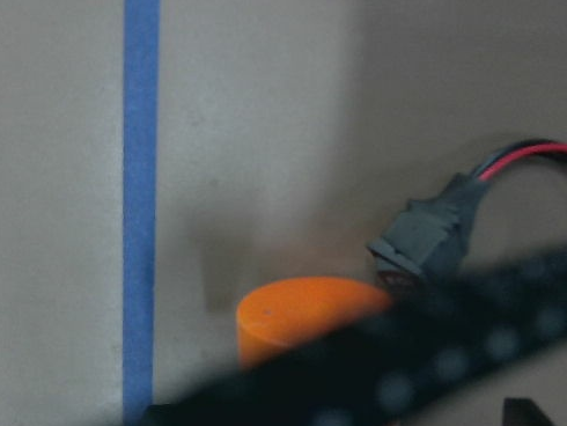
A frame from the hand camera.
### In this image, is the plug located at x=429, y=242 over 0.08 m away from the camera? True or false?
true

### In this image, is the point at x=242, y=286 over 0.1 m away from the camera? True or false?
true

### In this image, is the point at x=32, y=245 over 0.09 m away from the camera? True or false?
true

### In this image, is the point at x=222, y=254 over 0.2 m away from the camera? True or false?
false

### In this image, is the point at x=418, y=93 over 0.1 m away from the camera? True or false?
true

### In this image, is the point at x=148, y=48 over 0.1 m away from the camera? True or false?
true

